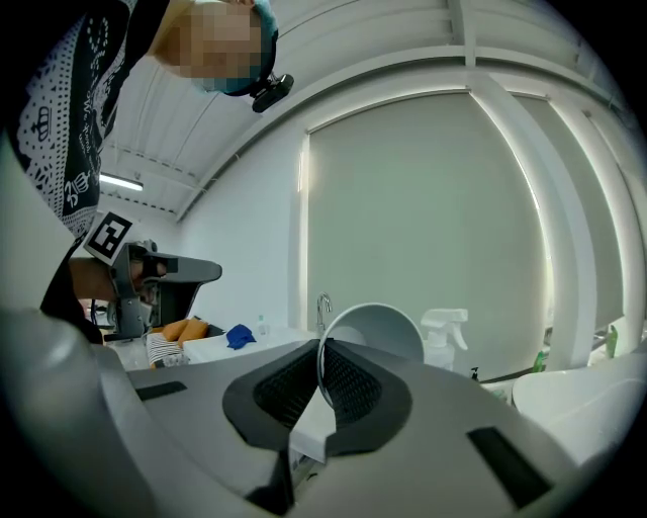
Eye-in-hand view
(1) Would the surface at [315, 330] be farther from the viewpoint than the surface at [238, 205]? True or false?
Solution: false
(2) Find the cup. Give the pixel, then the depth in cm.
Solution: [379, 329], 12.0cm
